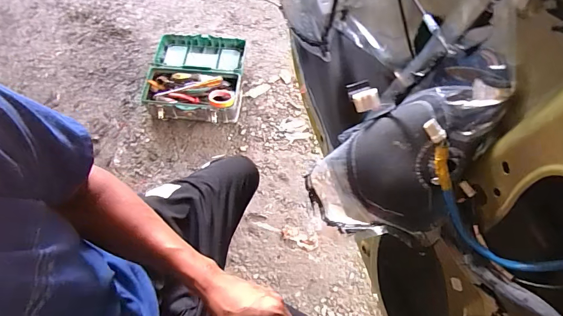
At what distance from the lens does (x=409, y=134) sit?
1.305 ft

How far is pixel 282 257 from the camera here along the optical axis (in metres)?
1.163

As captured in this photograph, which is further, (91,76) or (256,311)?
(91,76)

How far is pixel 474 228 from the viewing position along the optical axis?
0.373 meters

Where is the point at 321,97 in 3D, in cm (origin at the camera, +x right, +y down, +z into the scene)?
(8.9, -13.3, 77.9)

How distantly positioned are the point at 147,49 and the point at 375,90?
146.6cm

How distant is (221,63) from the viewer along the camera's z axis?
4.901 ft

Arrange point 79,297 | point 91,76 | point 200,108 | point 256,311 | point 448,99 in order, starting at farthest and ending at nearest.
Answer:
point 91,76 → point 200,108 → point 256,311 → point 448,99 → point 79,297

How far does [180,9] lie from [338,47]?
4.704 feet

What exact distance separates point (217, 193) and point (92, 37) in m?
1.422

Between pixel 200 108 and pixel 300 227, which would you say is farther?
pixel 200 108

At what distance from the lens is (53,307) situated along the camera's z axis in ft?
0.957

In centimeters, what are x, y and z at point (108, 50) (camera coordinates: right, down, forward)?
(-81.3, -50.3, 165.7)

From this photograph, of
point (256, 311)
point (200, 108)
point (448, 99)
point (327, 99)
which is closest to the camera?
point (448, 99)

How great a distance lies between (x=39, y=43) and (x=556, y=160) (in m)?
2.081

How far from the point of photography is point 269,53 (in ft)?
5.355

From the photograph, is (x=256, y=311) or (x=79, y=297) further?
(x=256, y=311)

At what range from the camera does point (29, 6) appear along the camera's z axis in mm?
1862

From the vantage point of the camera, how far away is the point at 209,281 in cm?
44.6

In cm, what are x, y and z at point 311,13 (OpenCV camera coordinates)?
(5.3, -25.9, 63.1)

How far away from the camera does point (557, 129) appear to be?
0.917 feet

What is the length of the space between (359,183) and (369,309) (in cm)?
80.1

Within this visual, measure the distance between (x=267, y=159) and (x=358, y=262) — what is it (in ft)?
1.630
